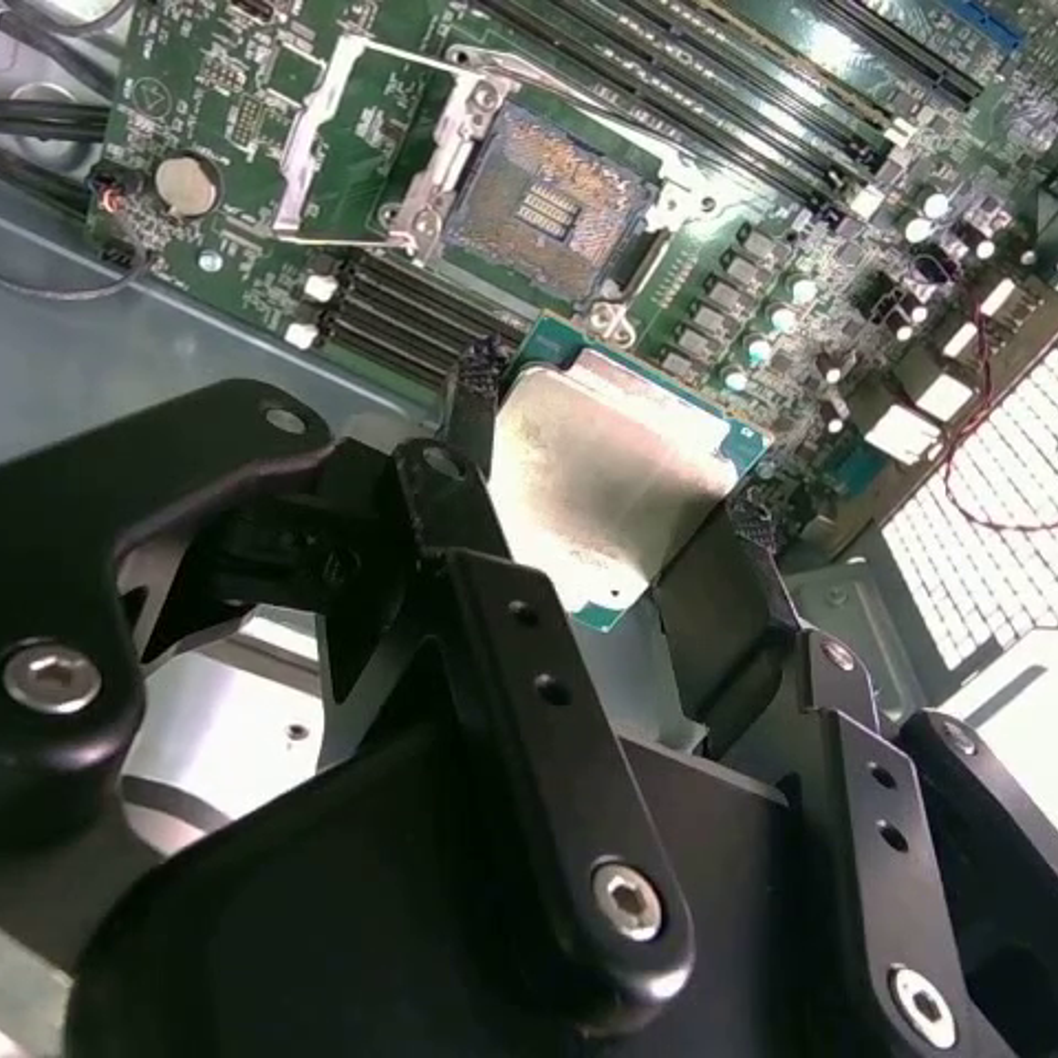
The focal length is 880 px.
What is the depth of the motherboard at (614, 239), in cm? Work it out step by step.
Real size ≈ 32.9 cm
Edges: (100, 239), (1032, 239)
Apparent size = 1032 - 100 = 932 px
Distance = focal length * real size / apparent size = 880 * 32.9 / 932 = 31.1 cm
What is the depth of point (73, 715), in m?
0.062
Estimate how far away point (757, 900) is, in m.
0.079
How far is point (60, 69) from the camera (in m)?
0.295
